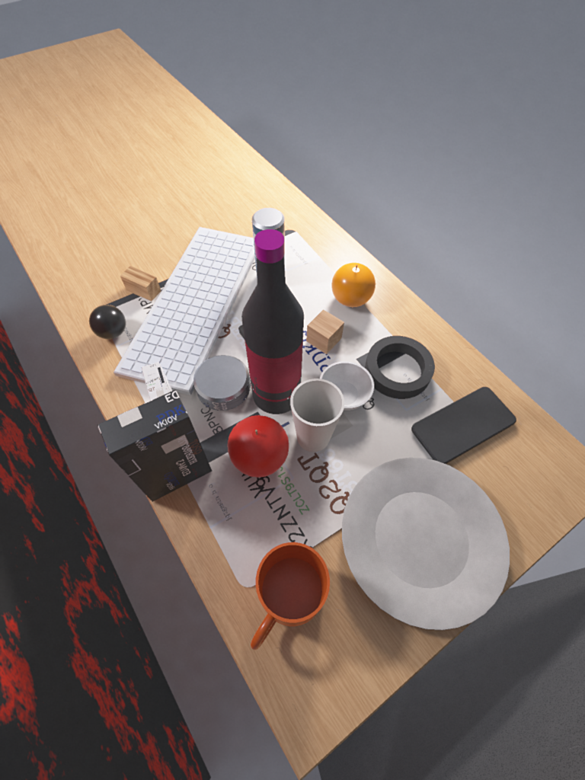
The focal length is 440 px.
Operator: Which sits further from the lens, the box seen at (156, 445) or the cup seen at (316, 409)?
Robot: cup
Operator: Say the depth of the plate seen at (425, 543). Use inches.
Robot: 22.5
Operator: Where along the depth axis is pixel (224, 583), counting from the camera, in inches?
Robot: 21.7
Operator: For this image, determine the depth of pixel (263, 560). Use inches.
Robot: 19.0
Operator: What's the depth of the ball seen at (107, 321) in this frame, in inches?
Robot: 27.5
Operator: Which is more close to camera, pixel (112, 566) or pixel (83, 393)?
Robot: pixel (112, 566)
